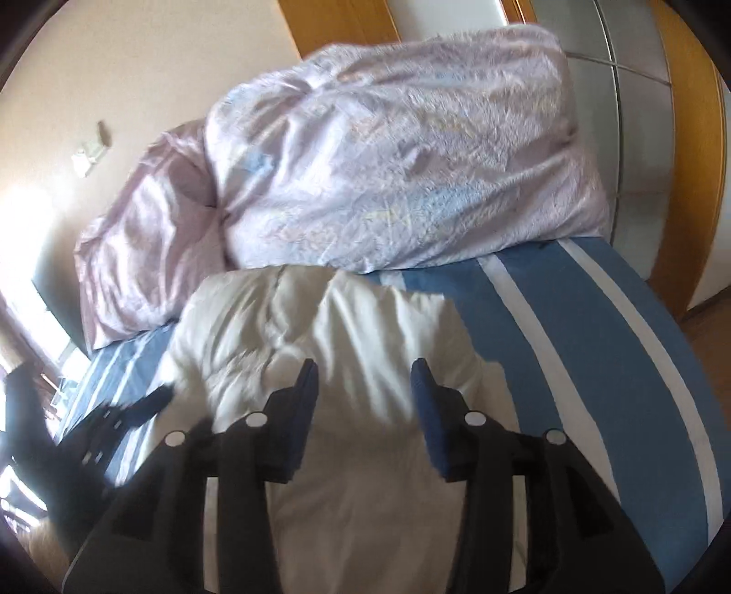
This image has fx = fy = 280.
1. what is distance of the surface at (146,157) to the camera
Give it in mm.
That's 352 millimeters.
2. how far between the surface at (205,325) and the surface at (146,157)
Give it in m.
Looks like 0.435 meters.
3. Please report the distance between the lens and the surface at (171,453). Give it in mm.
It's about 56 millimeters away.
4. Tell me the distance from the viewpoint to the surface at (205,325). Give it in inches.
Roughly 7.3 inches.
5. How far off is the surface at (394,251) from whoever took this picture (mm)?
Around 337 millimeters.
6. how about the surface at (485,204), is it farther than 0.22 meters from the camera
Yes.
